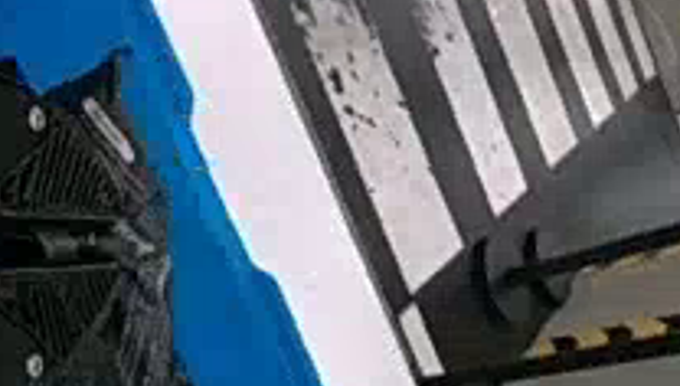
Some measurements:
Question: What's the camera depth reading for pixel (524, 325)? Roughly is fine.
Answer: 2.5 m

Question: What's the camera's distance to pixel (550, 282)? Roughly is fine.
Answer: 2.8 m

Question: What's the distance to pixel (361, 289) from the camera position? Roughly is fine.
Answer: 0.5 m

